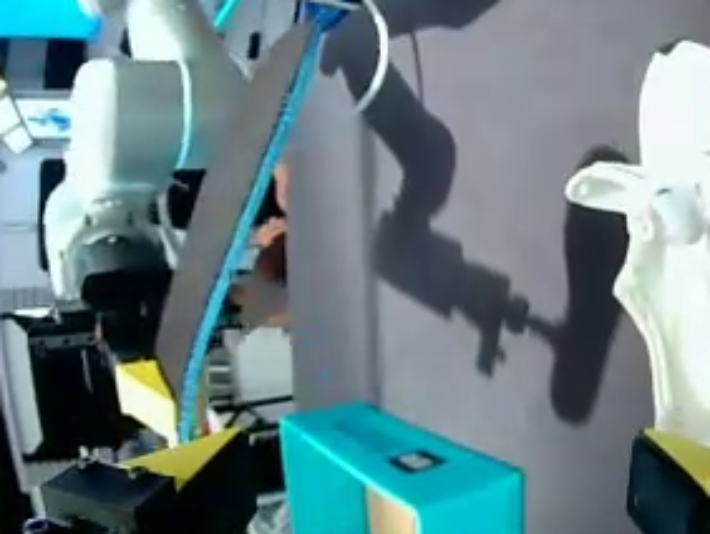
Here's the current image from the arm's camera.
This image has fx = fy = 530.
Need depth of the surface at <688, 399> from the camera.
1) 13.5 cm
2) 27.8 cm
2)

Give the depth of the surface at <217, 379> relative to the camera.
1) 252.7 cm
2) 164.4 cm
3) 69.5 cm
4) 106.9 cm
1)

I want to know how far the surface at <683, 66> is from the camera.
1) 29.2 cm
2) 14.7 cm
1)

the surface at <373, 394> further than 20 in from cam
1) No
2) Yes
2)

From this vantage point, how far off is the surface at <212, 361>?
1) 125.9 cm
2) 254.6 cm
2)

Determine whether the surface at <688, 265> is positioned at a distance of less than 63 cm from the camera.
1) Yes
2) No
1)

